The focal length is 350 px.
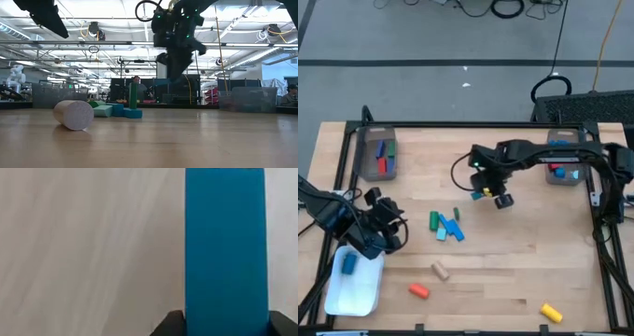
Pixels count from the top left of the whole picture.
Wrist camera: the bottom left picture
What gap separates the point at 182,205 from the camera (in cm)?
19.3

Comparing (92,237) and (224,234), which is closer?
(224,234)

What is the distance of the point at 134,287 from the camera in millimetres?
196

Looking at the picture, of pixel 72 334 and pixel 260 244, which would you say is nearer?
pixel 260 244

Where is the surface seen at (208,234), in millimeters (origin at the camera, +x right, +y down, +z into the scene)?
(17, -5, 101)

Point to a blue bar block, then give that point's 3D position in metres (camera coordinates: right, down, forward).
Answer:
(225, 266), at (0.022, 0.004, 0.098)

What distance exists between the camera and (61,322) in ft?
0.66

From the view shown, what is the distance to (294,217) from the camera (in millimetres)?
186

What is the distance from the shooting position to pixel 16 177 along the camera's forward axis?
0.663 ft

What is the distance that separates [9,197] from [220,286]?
0.484 ft

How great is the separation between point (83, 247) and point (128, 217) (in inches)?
1.16

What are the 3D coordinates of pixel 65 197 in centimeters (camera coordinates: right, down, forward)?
(-4.4, -2.9, 19.9)

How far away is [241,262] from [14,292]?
14.6cm

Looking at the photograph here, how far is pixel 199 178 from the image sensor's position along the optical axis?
0.343 feet

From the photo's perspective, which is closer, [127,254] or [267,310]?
[267,310]

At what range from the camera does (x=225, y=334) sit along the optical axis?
3.70 inches

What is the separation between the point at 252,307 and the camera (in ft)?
0.31

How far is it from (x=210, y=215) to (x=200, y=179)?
12mm
